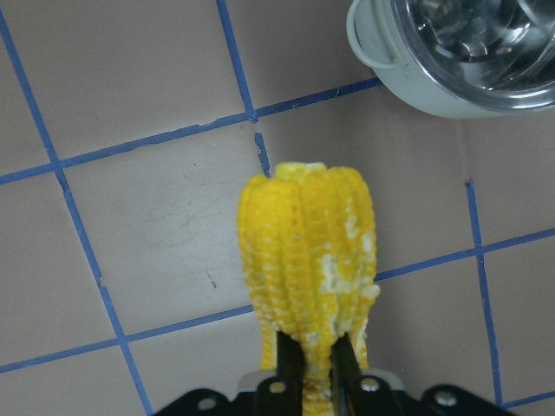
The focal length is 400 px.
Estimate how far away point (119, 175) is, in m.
0.479
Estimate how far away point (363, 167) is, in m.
0.487
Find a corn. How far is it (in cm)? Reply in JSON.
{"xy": [305, 220], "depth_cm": 13.2}
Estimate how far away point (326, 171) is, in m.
0.142
